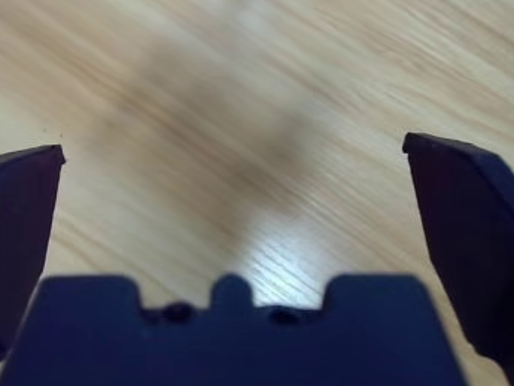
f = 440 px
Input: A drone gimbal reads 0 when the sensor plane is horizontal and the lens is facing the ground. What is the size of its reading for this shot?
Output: 4 degrees
